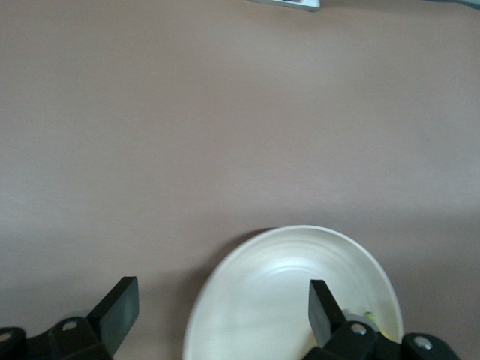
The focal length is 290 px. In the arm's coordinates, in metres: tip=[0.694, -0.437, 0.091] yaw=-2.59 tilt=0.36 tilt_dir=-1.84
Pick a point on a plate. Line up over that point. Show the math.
Plate: at (249, 315)
Spot straight below the gripper: (203, 271)
Offset right in the image ≈ 0.038 m
Offset up in the image ≈ -0.037 m
Image right, in the arm's axes = (cos(yaw), sin(yaw)) = (cos(-2.59), sin(-2.59)) = (-0.852, -0.524)
Image up, in the arm's axes = (-sin(yaw), cos(yaw)) = (0.524, -0.852)
Move = offset right × image right + offset up × image up = 0.038 × (-0.852, -0.524) + (-0.037) × (0.524, -0.852) = (-0.052, 0.012) m
Target = tip + move = (0.694, -0.437) + (-0.052, 0.012) = (0.642, -0.425) m
Length of the move = √((-0.052)² + 0.012²) = 0.053 m
Lined up already (within 0.02 m)? 0.053 ≥ 0.02, so no
